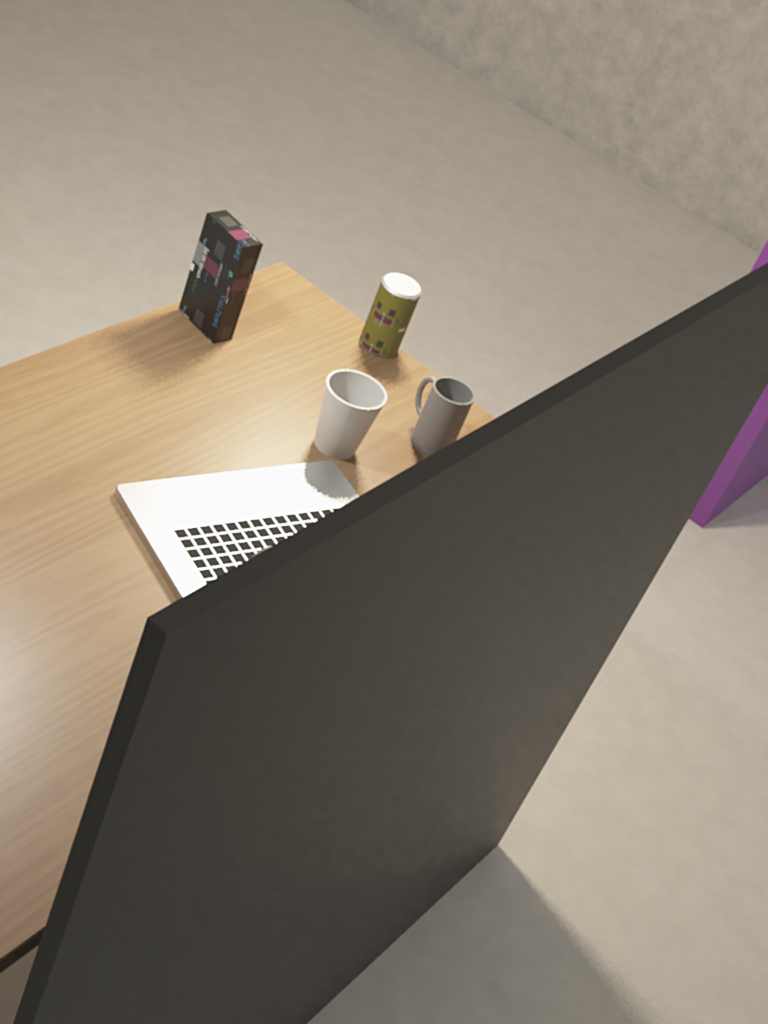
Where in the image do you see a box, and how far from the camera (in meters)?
[220, 276], 2.437 meters

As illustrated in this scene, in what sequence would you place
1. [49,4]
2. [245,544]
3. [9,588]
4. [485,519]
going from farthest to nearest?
[49,4] → [245,544] → [9,588] → [485,519]

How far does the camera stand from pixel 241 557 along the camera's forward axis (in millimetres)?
2120

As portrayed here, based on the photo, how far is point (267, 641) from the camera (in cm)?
133.2

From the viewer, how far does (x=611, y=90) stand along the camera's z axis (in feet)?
17.28

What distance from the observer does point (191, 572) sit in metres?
2.07

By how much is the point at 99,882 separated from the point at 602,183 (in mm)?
4194

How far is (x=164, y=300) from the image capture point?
3905 mm

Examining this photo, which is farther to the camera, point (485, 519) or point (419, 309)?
point (419, 309)

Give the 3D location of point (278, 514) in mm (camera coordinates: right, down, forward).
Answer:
(-143, 3, 2212)

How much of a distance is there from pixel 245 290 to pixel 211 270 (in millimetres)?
59

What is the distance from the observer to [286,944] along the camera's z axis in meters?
2.07

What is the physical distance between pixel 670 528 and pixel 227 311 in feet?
2.41

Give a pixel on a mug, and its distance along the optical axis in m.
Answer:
(440, 413), 2.402 m

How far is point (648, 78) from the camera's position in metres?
5.18

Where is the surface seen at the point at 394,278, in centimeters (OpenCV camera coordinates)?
(1.6, -36.7, 256.9)

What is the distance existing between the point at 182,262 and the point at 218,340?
1.63 m

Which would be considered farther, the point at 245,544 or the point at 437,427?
the point at 437,427

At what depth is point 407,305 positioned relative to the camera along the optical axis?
8.377ft
